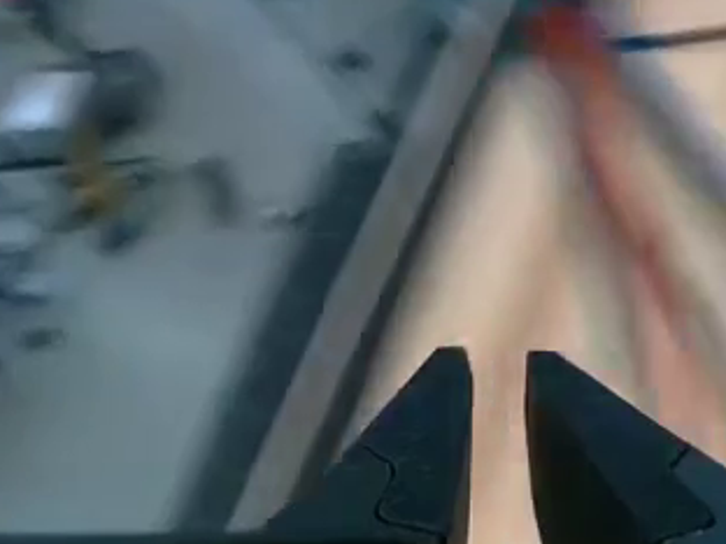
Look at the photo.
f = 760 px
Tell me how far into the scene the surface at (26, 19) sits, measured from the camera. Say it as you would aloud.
Three hundred nine centimetres.
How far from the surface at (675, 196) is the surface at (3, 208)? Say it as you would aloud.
Two hundred seventy-three centimetres.
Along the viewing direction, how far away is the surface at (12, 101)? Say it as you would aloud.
Two hundred eighty-four centimetres.
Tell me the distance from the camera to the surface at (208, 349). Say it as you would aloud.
One hundred seventy-five centimetres.
